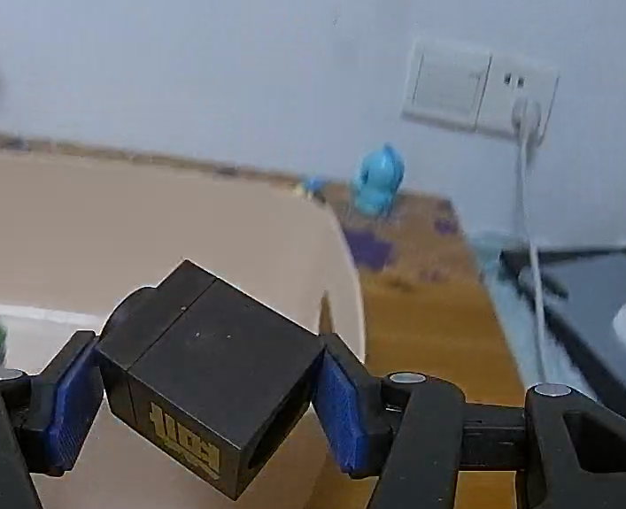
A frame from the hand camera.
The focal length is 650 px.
Input: Please identify which of the surface at (57, 146) and the surface at (343, 300) is nearest the camera. Answer in JSON.
Output: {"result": "surface at (343, 300)"}
Input: Please identify which of the surface at (386, 58) and the surface at (134, 270) is nearest the camera. Answer in JSON.
Output: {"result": "surface at (134, 270)"}
Input: Let me know the depth of the surface at (530, 161). [cm] Answer in JSON.
Output: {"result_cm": 74.9}
Input: What is the distance between the camera and the surface at (532, 177), in cm? Answer in JSON.
Output: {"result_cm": 75.9}
Input: Quick one: depth of the surface at (381, 68), in cm? Answer in JSON.
Output: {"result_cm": 69.3}
